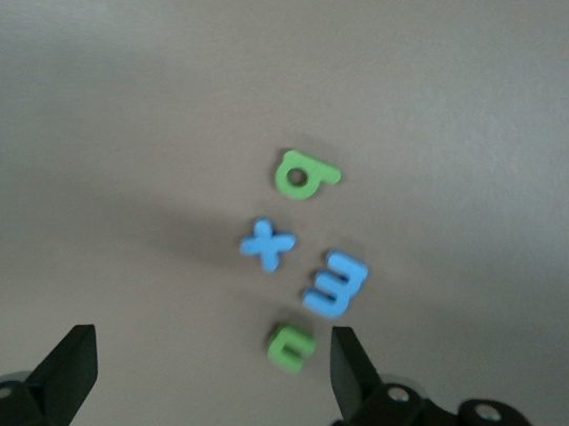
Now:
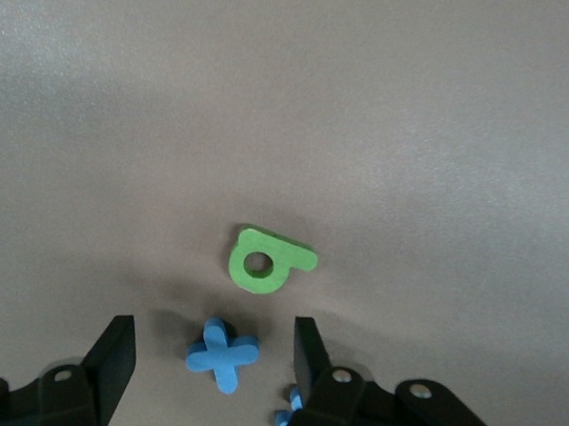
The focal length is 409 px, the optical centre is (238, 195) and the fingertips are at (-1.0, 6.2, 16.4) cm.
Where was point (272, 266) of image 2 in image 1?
[307, 179]
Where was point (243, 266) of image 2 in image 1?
[285, 178]
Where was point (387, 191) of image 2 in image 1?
[396, 128]
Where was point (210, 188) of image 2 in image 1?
[263, 121]
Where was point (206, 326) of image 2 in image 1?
[255, 223]
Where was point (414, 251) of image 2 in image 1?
[414, 173]
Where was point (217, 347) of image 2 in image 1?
[263, 237]
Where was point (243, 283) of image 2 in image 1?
[284, 191]
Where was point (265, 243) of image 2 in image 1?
[302, 162]
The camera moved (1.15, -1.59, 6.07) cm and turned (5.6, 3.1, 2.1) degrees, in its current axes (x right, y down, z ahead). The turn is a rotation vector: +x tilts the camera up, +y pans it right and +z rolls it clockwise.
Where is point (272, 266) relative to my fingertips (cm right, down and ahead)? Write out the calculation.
Match in image 1: (307, 179)
Lens distortion: small
Corrected for the turn = (307, 179) rotated by (-5.6, -3.1, -2.1) degrees = (285, 217)
Shift in y = 217 - 266 = -49 px
Pixels from centre = 217 - 195 = 22 px
Depth = (focal length * move down - pixels from centre * move ahead) / shift = (409 * (-1.59) - 22 * 6.07) / (-49) = (-650.31 - 133.54) / (-49) = -783.85 / (-49) = 16.0 cm
Right of the camera = (x - centre x) * depth / focal length = (272 - 238) * 16.0 / 409 = 1.3 cm
Down from the camera = (y - centre y) * depth / focal length = (266 - 195) * 16.0 / 409 = 2.8 cm
Offset = (right, down, depth) - fingertips = (1.3, 2.8, 16.0) - (-1.0, 6.2, 16.4) = (2.3, -3.4, -0.4) cm
Between the fingers? no
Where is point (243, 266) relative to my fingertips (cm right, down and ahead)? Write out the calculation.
Match in image 1: (285, 178)
Lens distortion: small
Corrected for the turn = (285, 178) rotated by (-5.6, -3.1, -2.1) degrees = (263, 217)
Shift in y = 217 - 266 = -49 px
Pixels from centre = 217 - 195 = 22 px
Depth = (focal length * move down - pixels from centre * move ahead) / shift = (409 * (-1.59) - 22 * 6.07) / (-49) = (-650.31 - 133.54) / (-49) = -783.85 / (-49) = 16.0 cm
Right of the camera = (x - centre x) * depth / focal length = (243 - 238) * 16.0 / 409 = 0.2 cm
Down from the camera = (y - centre y) * depth / focal length = (266 - 195) * 16.0 / 409 = 2.8 cm
Offset = (right, down, depth) - fingertips = (0.2, 2.8, 16.0) - (-1.0, 6.2, 16.4) = (1.2, -3.4, -0.4) cm
Between the fingers? no
